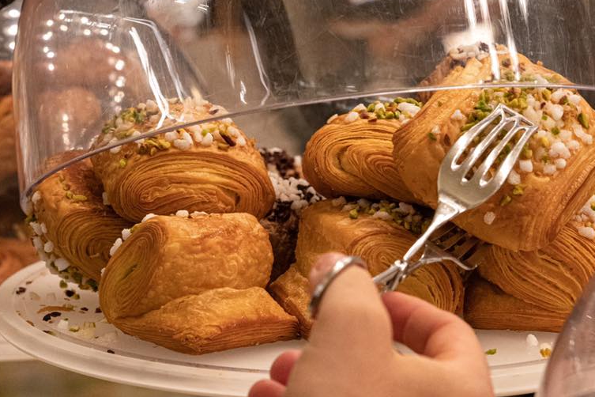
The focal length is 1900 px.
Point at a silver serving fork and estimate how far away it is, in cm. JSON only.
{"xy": [466, 183], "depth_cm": 90.6}
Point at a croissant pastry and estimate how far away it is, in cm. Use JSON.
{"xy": [541, 162], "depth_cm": 91.3}
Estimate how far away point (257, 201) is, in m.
0.984
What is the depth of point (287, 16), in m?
0.833
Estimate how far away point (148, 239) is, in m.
0.938
